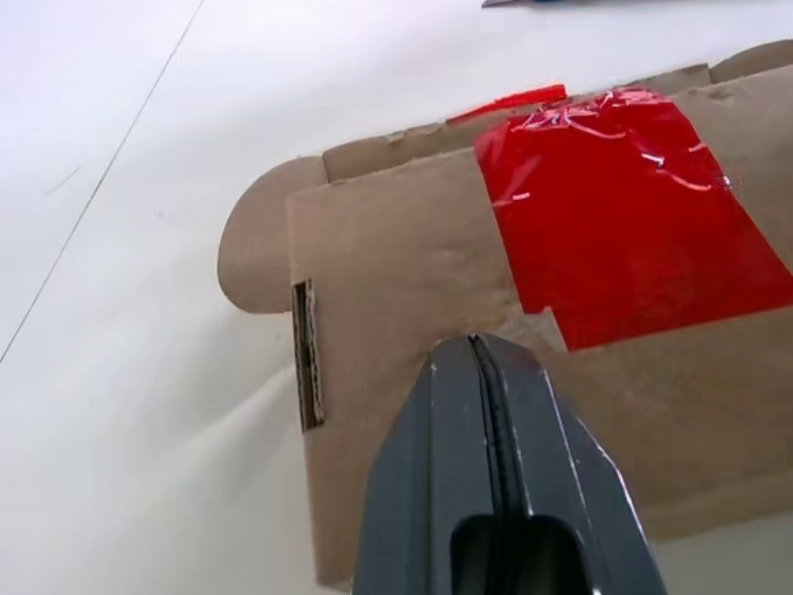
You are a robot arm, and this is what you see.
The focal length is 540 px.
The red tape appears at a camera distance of 4.6 inches.
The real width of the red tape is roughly 2.0 inches.
